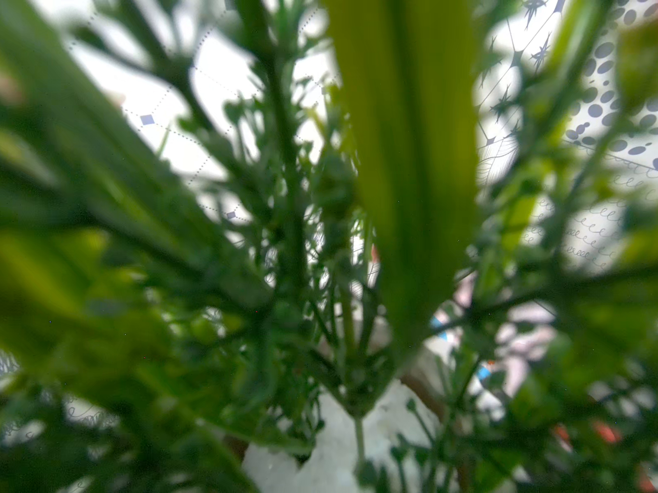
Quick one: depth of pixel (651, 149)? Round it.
36 centimeters
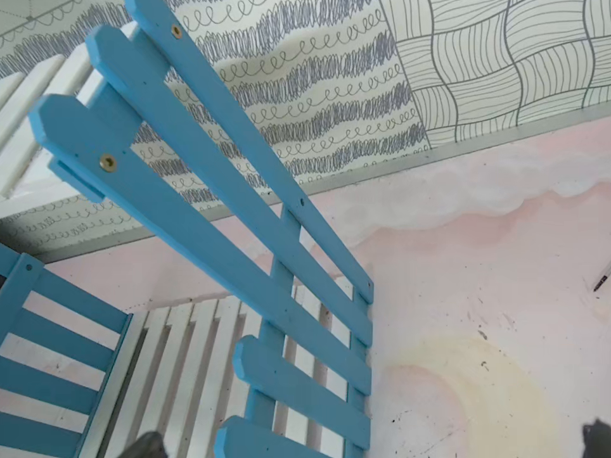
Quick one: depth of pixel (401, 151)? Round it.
49 centimeters
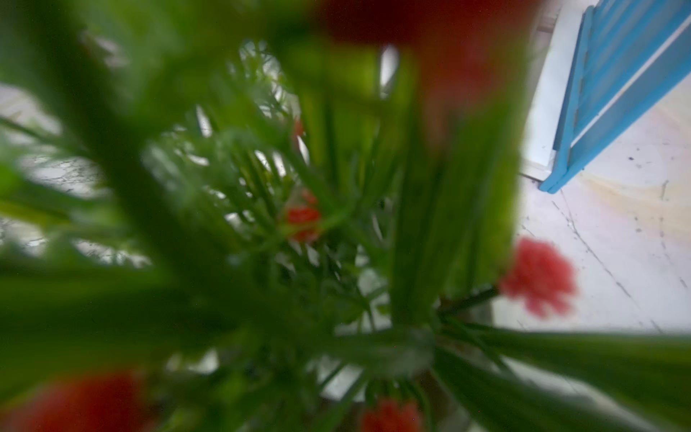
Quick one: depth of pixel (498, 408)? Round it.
7 centimeters
